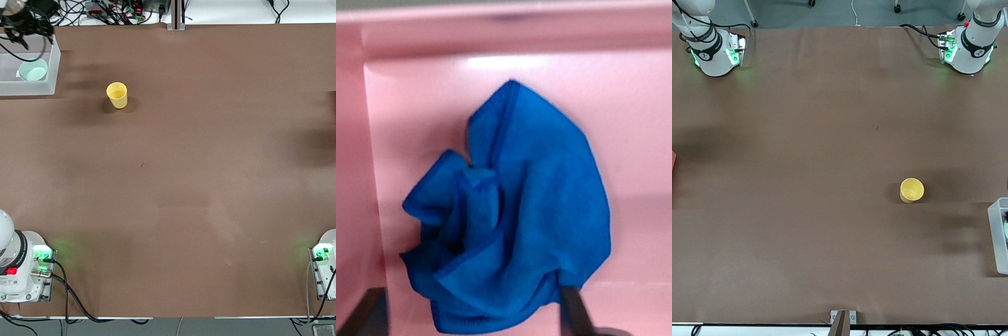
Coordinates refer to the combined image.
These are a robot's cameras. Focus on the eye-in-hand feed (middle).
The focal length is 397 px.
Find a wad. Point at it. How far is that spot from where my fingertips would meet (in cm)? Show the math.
Where the fingertips would meet: pixel (472, 301), depth ≈ 16.4 cm
Wad: pixel (513, 217), depth ≈ 25.3 cm
Forward = object depth - fingertip depth = 25.3 - 16.4 = 8.9 cm
Right of the fingertips ≈ 2.0 cm
Down from the fingertips ≈ -2.2 cm
Total distance = √(forward² + right² + down²) = √(8.9² + 2.0² + (-2.2)²) = 9.4 cm
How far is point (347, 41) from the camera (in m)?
0.207
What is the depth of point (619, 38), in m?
0.242
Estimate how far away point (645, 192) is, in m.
0.278
